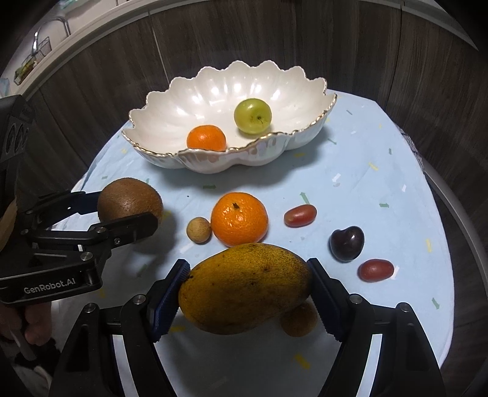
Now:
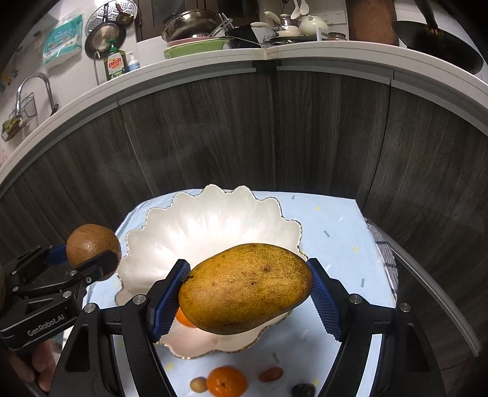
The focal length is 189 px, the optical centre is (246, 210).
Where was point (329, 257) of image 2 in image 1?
[354, 124]
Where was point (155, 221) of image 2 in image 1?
[177, 86]
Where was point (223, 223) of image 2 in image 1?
[246, 90]
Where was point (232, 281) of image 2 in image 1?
moved
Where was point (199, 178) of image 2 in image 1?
hidden
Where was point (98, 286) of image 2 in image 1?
[103, 158]
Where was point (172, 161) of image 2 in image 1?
[195, 63]
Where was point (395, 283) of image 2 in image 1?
[423, 165]
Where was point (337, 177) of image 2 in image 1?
[358, 84]
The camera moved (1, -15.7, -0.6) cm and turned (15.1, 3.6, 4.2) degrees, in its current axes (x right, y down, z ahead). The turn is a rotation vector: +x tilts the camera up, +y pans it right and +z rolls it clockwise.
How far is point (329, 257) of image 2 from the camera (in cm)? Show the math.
In image 1: (354, 124)
Lens distortion: too large to triangulate
Estimated depth ≈ 28.3 cm
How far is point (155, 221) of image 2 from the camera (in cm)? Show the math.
In image 1: (177, 86)
Lens distortion: too large to triangulate
Estimated depth ≈ 31.4 cm
